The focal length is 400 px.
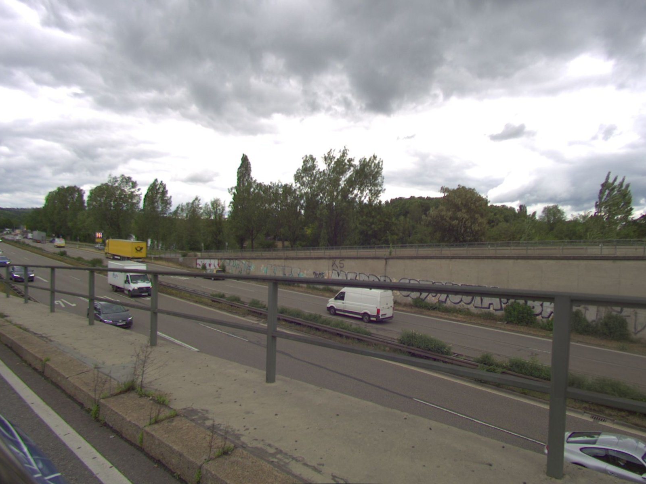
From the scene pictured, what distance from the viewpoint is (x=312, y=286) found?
48.3 meters

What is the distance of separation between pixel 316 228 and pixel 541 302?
1873 inches

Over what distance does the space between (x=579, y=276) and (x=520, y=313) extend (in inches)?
196

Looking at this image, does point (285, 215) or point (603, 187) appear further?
point (285, 215)

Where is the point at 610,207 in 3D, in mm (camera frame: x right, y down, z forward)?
(26377, -3116, 35907)

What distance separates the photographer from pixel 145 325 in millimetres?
28124

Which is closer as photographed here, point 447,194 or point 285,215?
point 447,194

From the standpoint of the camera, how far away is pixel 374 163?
6546 cm

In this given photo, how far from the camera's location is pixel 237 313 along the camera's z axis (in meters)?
32.6

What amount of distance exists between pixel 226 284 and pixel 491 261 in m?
32.8

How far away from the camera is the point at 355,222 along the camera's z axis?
212ft

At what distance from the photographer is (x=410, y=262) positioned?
127 feet

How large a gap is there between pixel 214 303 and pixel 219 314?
3.96m

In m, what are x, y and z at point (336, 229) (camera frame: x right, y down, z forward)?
(2.25, -2.02, 67.77)

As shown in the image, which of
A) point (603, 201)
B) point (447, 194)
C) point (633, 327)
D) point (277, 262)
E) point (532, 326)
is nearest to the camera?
point (633, 327)

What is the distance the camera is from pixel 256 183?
241ft

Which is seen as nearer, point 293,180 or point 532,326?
point 532,326

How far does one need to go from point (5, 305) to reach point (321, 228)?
194ft

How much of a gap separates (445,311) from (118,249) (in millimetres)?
68085

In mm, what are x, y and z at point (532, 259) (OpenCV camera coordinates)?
(16452, 1352, 31001)

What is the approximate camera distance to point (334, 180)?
61.2 meters

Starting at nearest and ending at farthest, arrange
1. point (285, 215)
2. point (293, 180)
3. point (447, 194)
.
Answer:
point (447, 194)
point (285, 215)
point (293, 180)

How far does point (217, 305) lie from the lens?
35203 millimetres
